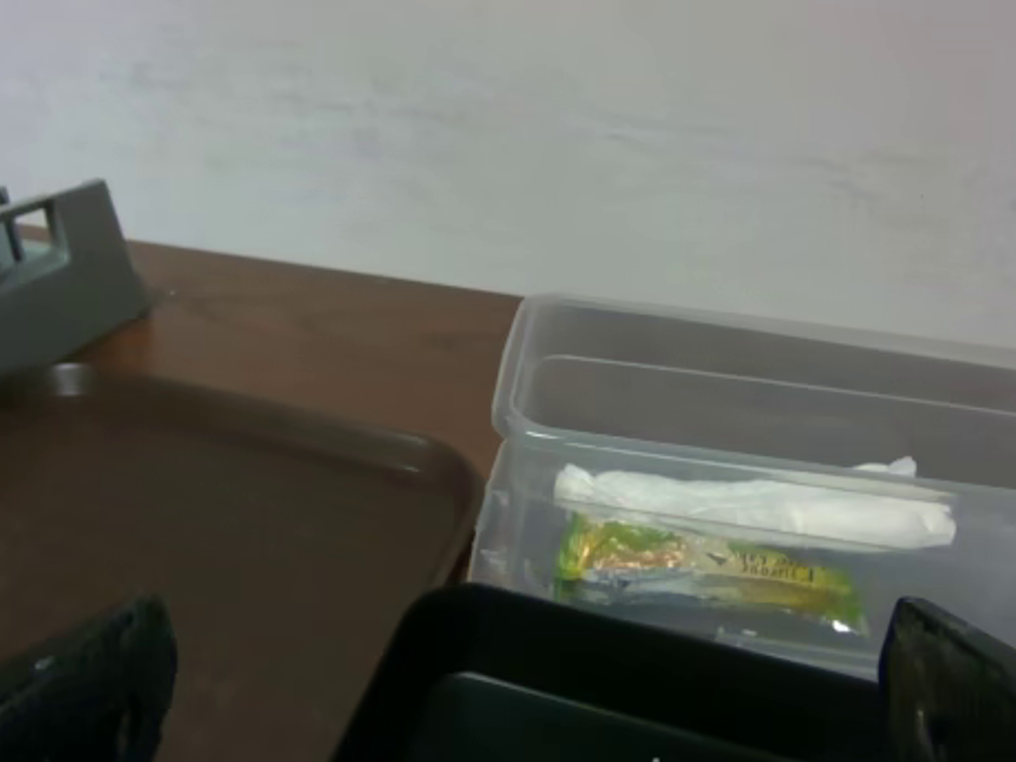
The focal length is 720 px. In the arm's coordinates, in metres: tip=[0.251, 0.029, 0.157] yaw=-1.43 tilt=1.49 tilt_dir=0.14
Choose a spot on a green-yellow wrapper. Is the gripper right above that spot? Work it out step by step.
Green-yellow wrapper: pixel (629, 563)
Spot straight below the gripper: below the image
Gap right in the image ≈ 0.056 m
Gap up in the image ≈ 0.179 m
Image right, in the arm's axes = (cos(yaw), sin(yaw)) = (cos(-1.43), sin(-1.43)) = (0.140, -0.990)
Image up, in the arm's axes = (-sin(yaw), cos(yaw)) = (0.990, 0.140)
Move = gap right · image right + gap up · image up = 0.056 · (0.140, -0.990) + 0.179 · (0.990, 0.140) = (0.185, -0.030) m
Target = tip + move = (0.251, 0.029) + (0.185, -0.030) = (0.436, -0.001) m
Distance to move = √(0.185² + (-0.030)²) = 0.187 m
Lined up (within 0.02 m)? 0.187 ≥ 0.02, so no
